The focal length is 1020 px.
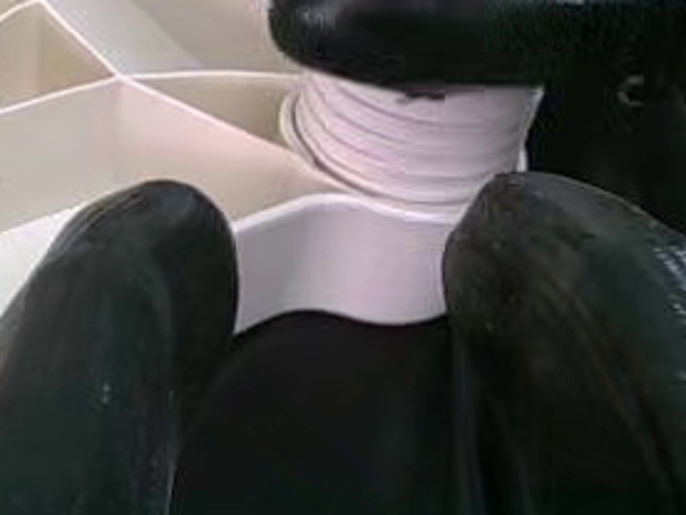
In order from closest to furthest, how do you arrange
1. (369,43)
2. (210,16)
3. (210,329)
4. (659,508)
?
(659,508), (210,329), (369,43), (210,16)

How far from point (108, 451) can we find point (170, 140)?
0.142 m

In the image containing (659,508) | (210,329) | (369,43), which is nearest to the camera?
(659,508)

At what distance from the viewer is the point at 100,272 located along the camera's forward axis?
74mm

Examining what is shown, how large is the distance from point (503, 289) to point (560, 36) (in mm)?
93

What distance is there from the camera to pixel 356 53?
6.59 inches

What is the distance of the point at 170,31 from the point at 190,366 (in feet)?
0.591

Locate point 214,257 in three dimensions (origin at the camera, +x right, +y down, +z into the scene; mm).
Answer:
(-12, 0, 91)

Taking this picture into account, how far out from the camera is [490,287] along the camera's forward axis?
0.090 meters

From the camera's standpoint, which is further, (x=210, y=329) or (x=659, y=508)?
(x=210, y=329)

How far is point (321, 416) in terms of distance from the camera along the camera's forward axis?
191 mm

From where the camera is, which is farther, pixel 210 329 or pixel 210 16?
pixel 210 16

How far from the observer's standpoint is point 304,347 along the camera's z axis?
0.202 metres

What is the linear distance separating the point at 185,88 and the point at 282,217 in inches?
1.70

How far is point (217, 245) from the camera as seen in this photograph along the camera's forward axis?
92 millimetres

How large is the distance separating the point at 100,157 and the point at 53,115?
0.051 ft

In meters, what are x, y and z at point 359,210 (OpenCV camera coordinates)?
(0.003, -0.009, 0.195)

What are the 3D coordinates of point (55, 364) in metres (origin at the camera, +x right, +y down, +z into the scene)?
(-0.019, 0.007, 0.065)

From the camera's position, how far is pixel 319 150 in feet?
0.647

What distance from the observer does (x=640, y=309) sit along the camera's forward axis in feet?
0.234

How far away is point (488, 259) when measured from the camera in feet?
0.300

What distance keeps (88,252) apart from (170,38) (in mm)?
182
